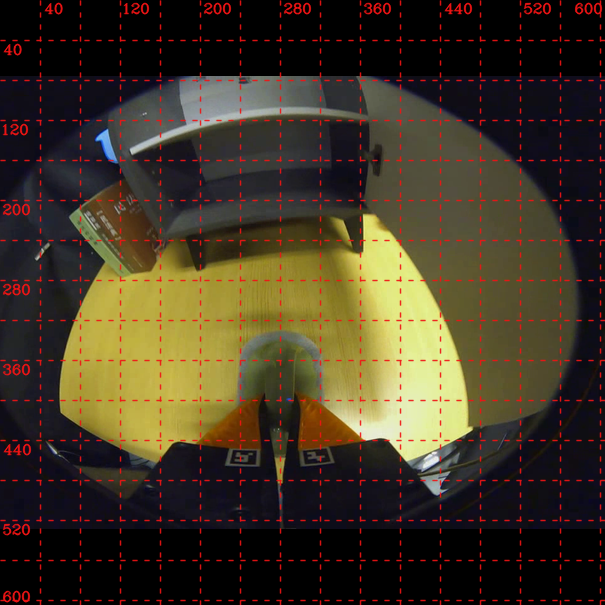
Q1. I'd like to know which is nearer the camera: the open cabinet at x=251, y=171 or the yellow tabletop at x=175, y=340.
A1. The yellow tabletop.

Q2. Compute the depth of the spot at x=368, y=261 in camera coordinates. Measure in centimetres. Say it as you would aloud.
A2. Thirty-eight centimetres.

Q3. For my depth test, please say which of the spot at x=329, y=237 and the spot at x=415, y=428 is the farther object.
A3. The spot at x=329, y=237.

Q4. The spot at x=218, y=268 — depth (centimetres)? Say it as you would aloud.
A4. Thirty-eight centimetres.

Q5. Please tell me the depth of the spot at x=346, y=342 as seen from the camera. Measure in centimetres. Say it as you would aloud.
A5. Thirty centimetres.

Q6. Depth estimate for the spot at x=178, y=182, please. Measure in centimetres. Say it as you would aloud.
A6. Twenty-nine centimetres.

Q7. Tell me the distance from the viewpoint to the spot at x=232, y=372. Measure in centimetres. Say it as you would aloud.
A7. Twenty-seven centimetres.

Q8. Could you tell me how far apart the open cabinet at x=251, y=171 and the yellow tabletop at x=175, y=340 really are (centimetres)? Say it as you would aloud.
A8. Fifty-four centimetres.

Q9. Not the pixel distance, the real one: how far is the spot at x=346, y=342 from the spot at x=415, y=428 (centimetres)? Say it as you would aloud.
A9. Twenty centimetres.

